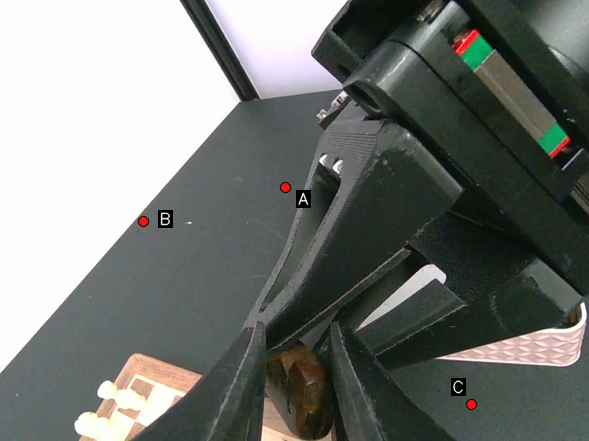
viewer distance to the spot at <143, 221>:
60 cm
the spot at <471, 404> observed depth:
23 cm
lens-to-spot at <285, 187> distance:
48 cm
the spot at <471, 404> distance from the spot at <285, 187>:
33 cm
